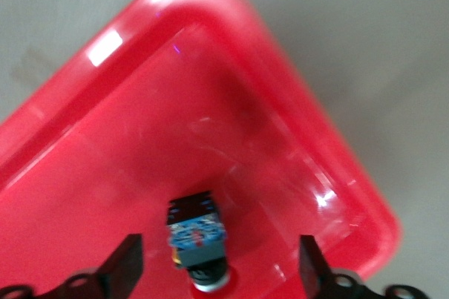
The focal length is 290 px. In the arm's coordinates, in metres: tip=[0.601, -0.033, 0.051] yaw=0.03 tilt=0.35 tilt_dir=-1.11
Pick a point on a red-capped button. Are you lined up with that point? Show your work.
Red-capped button: pixel (196, 239)
Going straight down, the gripper lands at: (214, 188)
Gap right in the picture ≈ -0.016 m
Gap up in the picture ≈ -0.023 m
Picture right, in the arm's axes = (cos(yaw), sin(yaw)) = (cos(0.03), sin(0.03)) = (1.000, 0.030)
Picture up, in the arm's axes = (-sin(yaw), cos(yaw)) = (-0.030, 1.000)
Move = gap right · picture right + gap up · picture up = -0.016 · (1.000, 0.030) + (-0.023) · (-0.030, 1.000) = (-0.015, -0.023) m
Goal = tip + move = (0.601, -0.033) + (-0.015, -0.023) = (0.586, -0.056) m
Distance to move = √((-0.015)² + (-0.023)²) = 0.027 m
Lined up (within 0.02 m)? 0.027 ≥ 0.02, so no
